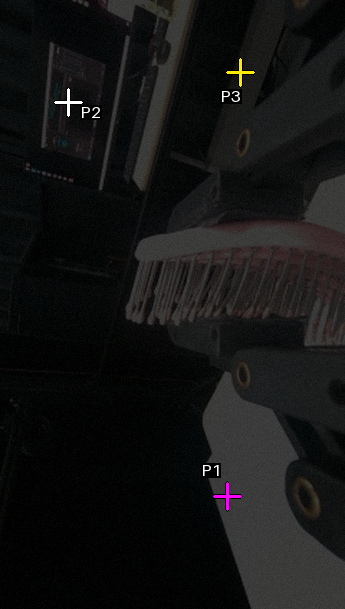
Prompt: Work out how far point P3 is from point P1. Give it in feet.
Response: Roughly 5.3ft.

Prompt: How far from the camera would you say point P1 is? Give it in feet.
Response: Approximately 1.6ft.

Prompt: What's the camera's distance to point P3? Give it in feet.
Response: 4.5ft from the camera.

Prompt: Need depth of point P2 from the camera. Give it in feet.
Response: I'd estimate 4.1ft.

